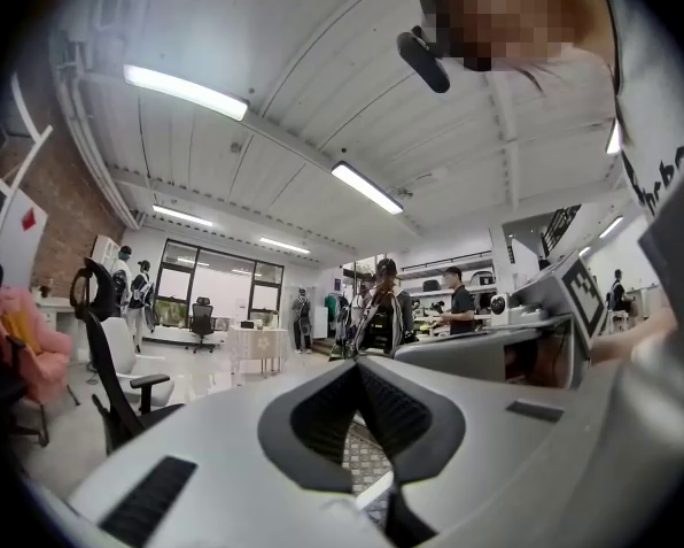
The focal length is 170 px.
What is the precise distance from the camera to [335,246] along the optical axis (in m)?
4.137

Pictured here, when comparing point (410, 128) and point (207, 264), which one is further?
point (207, 264)

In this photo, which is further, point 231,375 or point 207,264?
point 207,264

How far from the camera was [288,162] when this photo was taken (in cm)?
181.8

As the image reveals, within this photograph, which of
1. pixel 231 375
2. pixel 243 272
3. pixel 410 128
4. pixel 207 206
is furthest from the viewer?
pixel 243 272

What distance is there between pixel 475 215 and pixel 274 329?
12.262ft

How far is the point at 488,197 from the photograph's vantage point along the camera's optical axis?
2050 mm

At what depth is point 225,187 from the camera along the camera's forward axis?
2.143m

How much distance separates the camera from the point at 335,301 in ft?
16.567

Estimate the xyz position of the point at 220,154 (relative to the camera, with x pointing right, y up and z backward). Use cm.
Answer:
(-144.3, 141.1, -156.8)

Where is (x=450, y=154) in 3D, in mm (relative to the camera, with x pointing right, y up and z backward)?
(1215, 1359, -1515)

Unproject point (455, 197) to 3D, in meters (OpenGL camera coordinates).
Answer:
(1.715, 1.181, -2.210)

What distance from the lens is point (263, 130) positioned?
1184 mm

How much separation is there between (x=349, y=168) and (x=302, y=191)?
1.084 meters

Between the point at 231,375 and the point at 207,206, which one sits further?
the point at 207,206

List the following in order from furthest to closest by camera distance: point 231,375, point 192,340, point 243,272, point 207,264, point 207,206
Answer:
point 243,272 > point 207,264 > point 192,340 > point 207,206 > point 231,375

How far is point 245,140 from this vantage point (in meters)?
1.447

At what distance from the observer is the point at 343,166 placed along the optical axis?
1475 mm

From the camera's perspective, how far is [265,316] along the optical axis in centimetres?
425.1

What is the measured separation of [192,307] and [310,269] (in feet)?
10.677

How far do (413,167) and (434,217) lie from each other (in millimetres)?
1358

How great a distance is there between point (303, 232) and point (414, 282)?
2.478m

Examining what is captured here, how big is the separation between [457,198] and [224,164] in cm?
330.8
